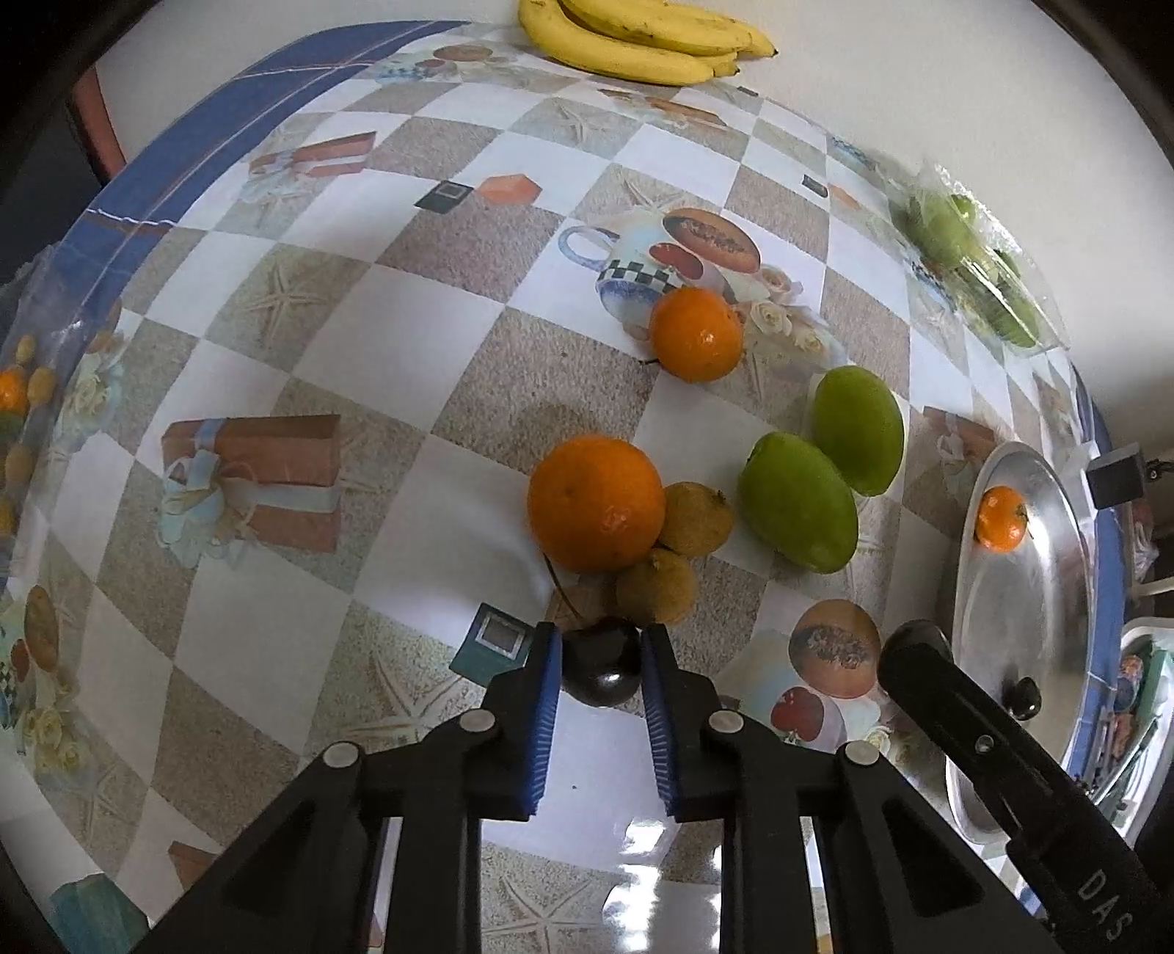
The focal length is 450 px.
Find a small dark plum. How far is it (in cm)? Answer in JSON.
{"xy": [602, 672], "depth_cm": 12.5}
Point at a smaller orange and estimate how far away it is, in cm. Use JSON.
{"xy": [695, 335], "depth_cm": 14.5}
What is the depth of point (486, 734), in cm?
7.5
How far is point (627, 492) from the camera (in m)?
0.12
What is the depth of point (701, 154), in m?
0.21
